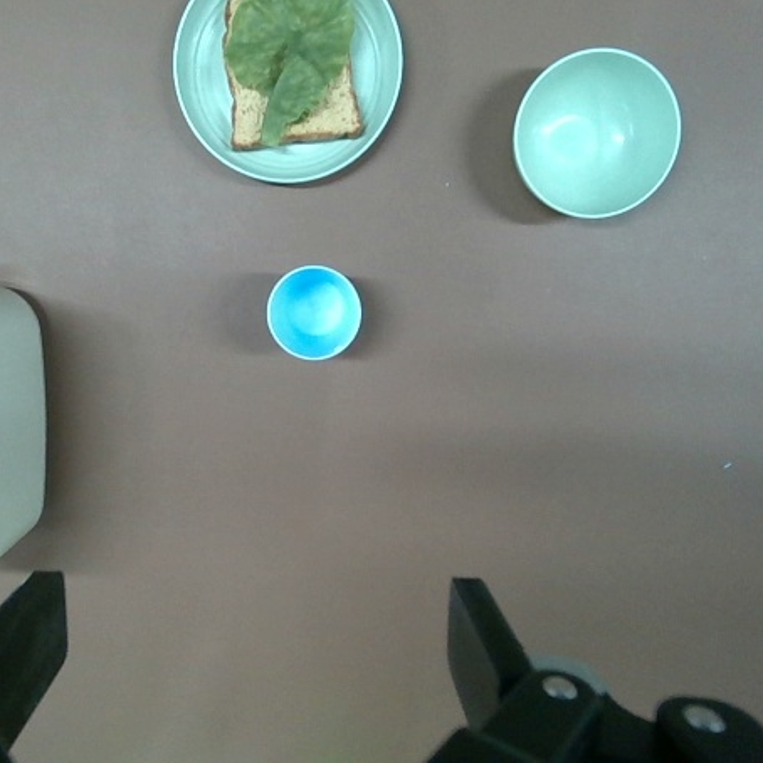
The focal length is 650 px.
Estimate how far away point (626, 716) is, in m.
0.107
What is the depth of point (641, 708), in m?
0.659
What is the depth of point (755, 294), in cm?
59.4
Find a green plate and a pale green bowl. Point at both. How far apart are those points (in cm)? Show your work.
Green plate: at (202, 89), depth ≈ 57.7 cm
Pale green bowl: at (599, 123), depth ≈ 56.7 cm
Difference in the image plane ≈ 35.0 cm
Depth difference = 57.7 - 56.7 = 1.0 cm
Straight-line distance = sqrt(difference in the image plane^2 + depth difference^2) = sqrt(35.0^2 + 1.0^2) = 35.0 cm
